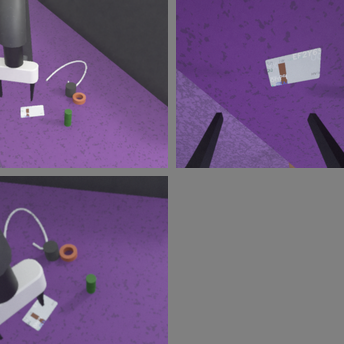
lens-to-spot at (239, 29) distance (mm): 151
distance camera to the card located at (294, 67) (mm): 179
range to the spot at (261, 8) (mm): 137
